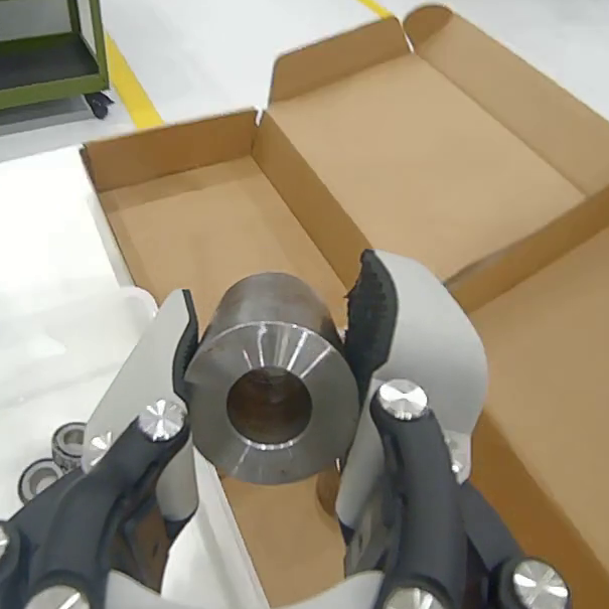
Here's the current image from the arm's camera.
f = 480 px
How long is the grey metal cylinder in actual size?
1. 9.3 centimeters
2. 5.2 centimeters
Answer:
2. 5.2 centimeters
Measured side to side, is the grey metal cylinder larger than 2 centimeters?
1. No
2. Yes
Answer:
2. Yes
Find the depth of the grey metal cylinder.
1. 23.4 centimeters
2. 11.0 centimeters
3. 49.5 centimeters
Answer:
2. 11.0 centimeters
